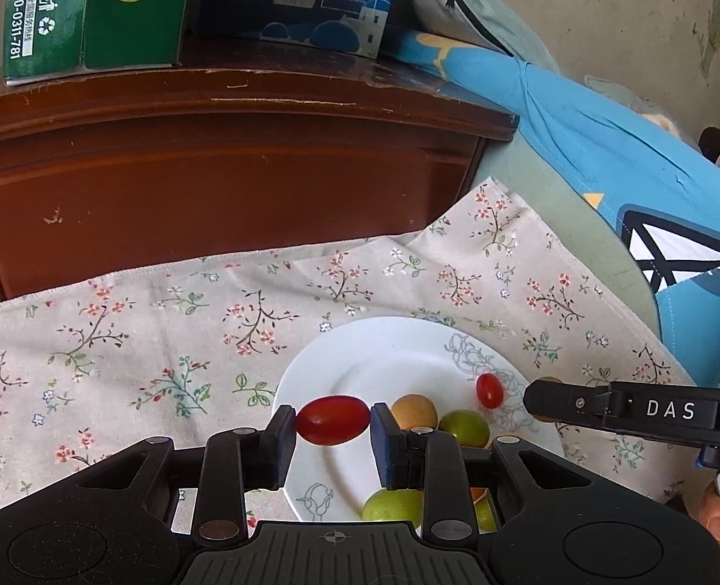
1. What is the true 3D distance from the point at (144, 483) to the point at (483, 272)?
approx. 373 mm
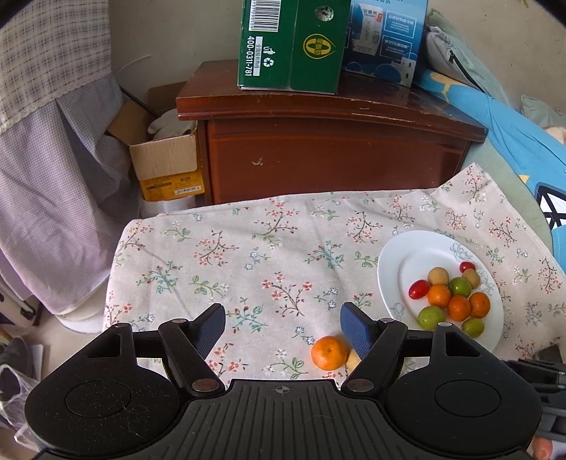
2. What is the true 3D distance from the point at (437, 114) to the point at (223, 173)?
approx. 321 mm
